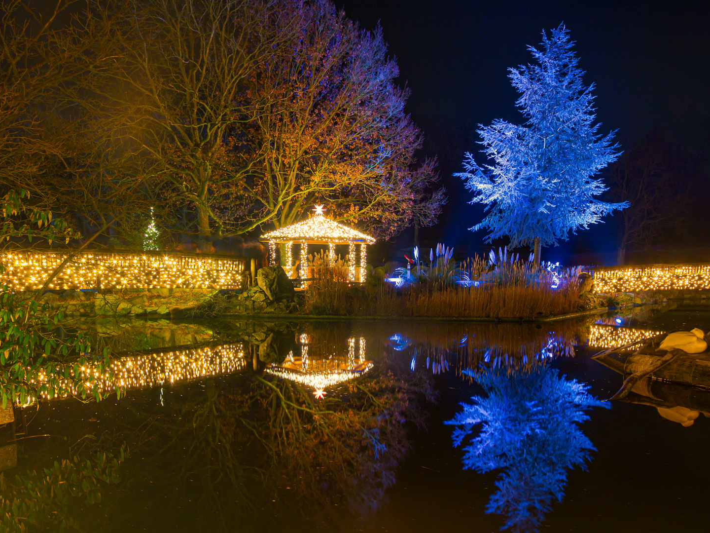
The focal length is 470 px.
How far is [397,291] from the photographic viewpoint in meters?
12.3

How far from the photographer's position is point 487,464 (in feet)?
11.1

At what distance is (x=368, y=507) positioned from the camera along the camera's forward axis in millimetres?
2837

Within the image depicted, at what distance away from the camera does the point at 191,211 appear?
1832cm

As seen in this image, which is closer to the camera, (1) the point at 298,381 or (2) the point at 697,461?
(2) the point at 697,461

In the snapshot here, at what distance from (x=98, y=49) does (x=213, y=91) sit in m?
8.47

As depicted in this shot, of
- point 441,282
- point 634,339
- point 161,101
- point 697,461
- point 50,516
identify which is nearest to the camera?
point 50,516

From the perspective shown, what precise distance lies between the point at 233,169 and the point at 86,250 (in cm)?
735

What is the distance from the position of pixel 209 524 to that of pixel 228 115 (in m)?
15.5

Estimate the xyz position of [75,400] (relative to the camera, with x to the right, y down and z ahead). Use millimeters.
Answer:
(-2881, 1388, 4959)

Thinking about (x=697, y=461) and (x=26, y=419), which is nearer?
(x=697, y=461)

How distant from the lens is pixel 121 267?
507 inches

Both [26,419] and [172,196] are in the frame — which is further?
[172,196]

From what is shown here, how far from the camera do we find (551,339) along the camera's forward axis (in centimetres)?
869

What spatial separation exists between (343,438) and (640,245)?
3974 centimetres

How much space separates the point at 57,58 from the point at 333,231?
10.1 metres

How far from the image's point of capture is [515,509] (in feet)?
9.16

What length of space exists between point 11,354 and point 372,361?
416 centimetres

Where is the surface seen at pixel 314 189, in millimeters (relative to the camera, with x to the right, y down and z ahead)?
(-1512, -2886, 17759)

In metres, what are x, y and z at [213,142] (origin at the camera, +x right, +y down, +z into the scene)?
(-4.96, -4.34, 16.71)

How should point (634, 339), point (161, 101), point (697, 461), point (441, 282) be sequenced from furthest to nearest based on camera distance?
1. point (161, 101)
2. point (441, 282)
3. point (634, 339)
4. point (697, 461)

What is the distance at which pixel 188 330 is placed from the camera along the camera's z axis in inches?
375

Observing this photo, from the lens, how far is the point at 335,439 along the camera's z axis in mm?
3854
